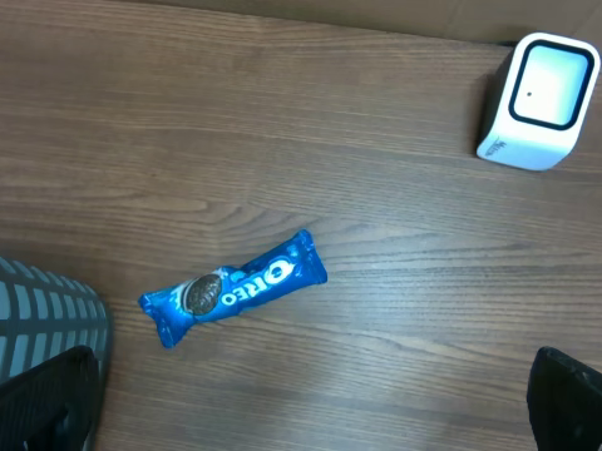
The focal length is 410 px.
The image puts the point at (x=454, y=357) at a depth of 43.9 centimetres.
From the lens, the point at (x=289, y=123) is about 49.3 centimetres away.
Straight-line distance, the scanner at (x=538, y=102) to the pack at (x=233, y=291): 37.5 centimetres.
Comparing how far the scanner at (x=538, y=102) and the point at (x=248, y=109) are from the camera, the farther is the point at (x=248, y=109).
The pack at (x=233, y=291) sits 42.5 centimetres from the camera.
Seen from the camera, the point at (x=153, y=363) lies at a depth of 44.2 centimetres.
Seen from the camera, the point at (x=388, y=257) lies at a depth of 46.0 centimetres.
Between the point at (x=14, y=404) and the point at (x=544, y=138), the object deeper in the scene is the point at (x=544, y=138).
